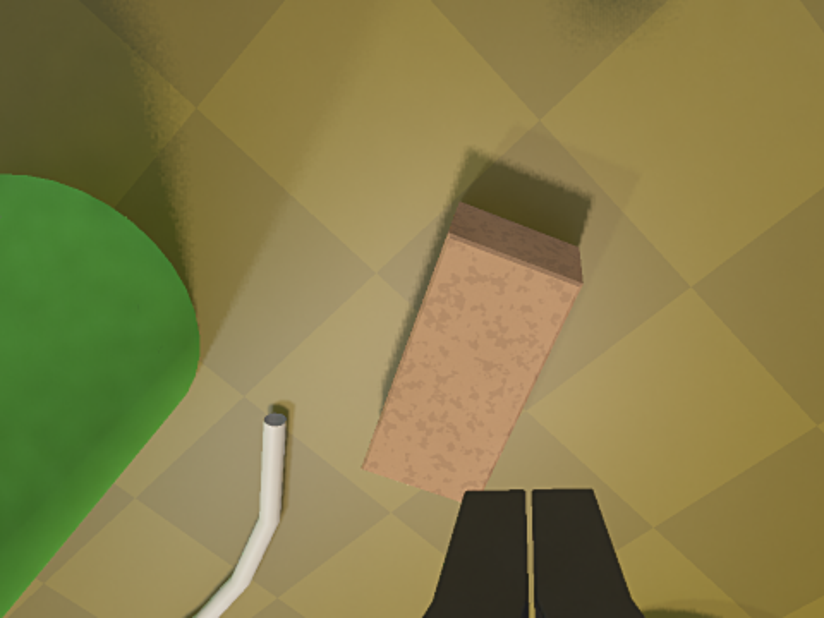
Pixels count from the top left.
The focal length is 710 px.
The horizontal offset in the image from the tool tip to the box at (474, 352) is 0.01 metres left.
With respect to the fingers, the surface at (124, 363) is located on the left.
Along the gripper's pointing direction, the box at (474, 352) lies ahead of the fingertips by 0.08 metres.
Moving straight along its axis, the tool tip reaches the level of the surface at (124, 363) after 0.08 metres.
